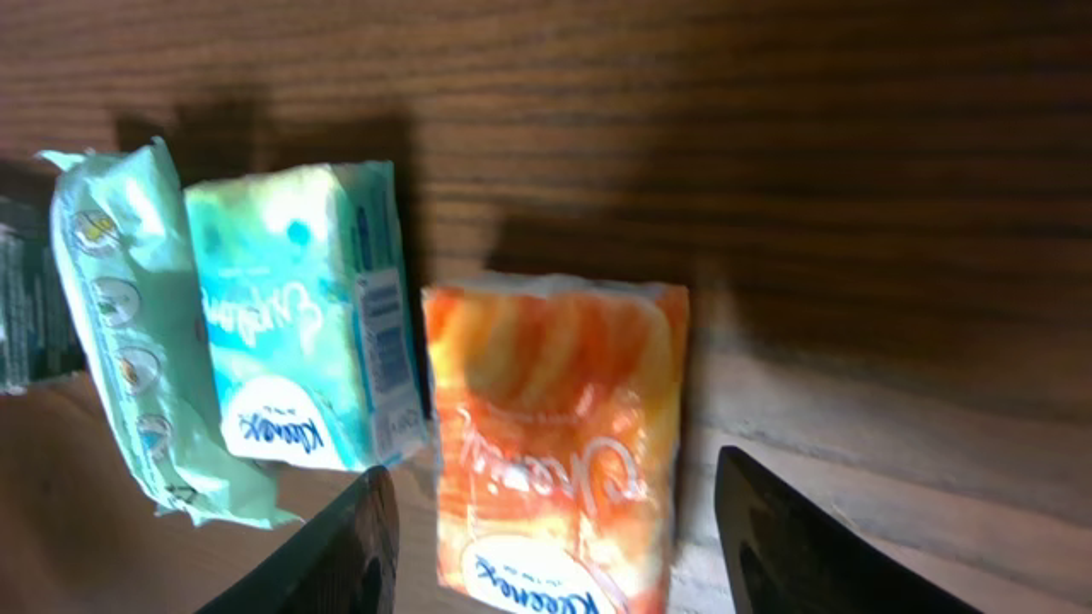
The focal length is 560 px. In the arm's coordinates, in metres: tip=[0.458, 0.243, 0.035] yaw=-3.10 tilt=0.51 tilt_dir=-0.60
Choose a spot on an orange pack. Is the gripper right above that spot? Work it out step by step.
Orange pack: at (555, 348)
Spot straight below the gripper: (560, 484)
Error right in the image ≈ -0.002 m
Error up in the image ≈ 0.025 m
Image right, in the arm's axes = (cos(yaw), sin(yaw)) = (cos(-3.10), sin(-3.10)) = (-0.999, -0.042)
Image up, in the arm's axes = (-sin(yaw), cos(yaw)) = (0.042, -0.999)
Move = error right × image right + error up × image up = -0.002 × (-0.999, -0.042) + 0.025 × (0.042, -0.999) = (0.003, -0.025) m
Goal = tip + move = (0.458, 0.243) + (0.003, -0.025) = (0.461, 0.218) m
Distance to move = √(0.003² + (-0.025)²) = 0.025 m
Lined up (within 0.02 m)? 0.025 ≥ 0.02, so no
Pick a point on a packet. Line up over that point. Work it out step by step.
Packet: at (297, 237)
Spot straight below the gripper: (560, 484)
Error right in the image ≈ -0.064 m
Error up in the image ≈ 0.045 m
Image right, in the arm's axes = (cos(yaw), sin(yaw)) = (cos(-3.10), sin(-3.10)) = (-0.999, -0.042)
Image up, in the arm's axes = (-sin(yaw), cos(yaw)) = (0.042, -0.999)
Move = error right × image right + error up × image up = -0.064 × (-0.999, -0.042) + 0.045 × (0.042, -0.999) = (0.066, -0.042) m
Goal = tip + move = (0.458, 0.243) + (0.066, -0.042) = (0.524, 0.201) m
Distance to move = √(0.066² + (-0.042)²) = 0.078 m
Lined up already (within 0.02 m)? 0.078 ≥ 0.02, so no
